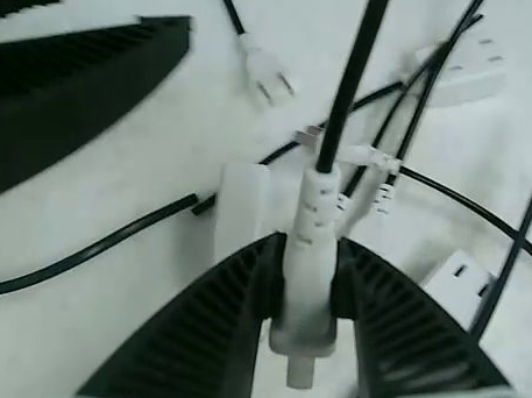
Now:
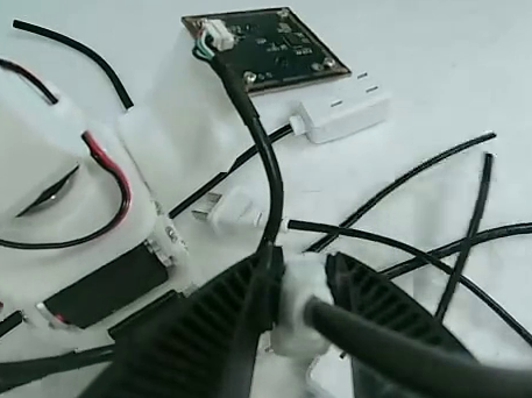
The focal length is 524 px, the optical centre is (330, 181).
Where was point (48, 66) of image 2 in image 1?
out of view
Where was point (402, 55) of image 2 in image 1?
[525, 24]
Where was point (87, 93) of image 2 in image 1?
[199, 10]
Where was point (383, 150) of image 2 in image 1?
[491, 124]
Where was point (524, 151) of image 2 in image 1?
out of view
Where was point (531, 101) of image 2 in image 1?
out of view
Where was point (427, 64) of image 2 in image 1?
out of view
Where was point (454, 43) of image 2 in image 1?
out of view
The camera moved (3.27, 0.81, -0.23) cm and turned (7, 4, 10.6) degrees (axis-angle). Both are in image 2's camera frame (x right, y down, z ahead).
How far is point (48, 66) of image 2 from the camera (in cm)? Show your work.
In image 1: out of view, so can't triangulate
Depth by eye ≈ 33.8 cm
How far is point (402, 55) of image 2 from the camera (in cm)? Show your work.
In image 1: (525, 24)
Lens distortion: small
Corrected for the turn = (525, 24) rotated by (-7, -4, -10.6) degrees = (455, 66)
Disparity in x = 455 − 402 = 53 px
Pixels from centre = 455 − 330 = 125 px
Depth = (focal length × move right − pixels from centre × move ahead) ÷ disparity = (524 × 3.27 − 125 × (-0.23)) ÷ 53 = (1713.48 − (-28.75)) ÷ 53 = 1742.23 ÷ 53 = 32.9 cm
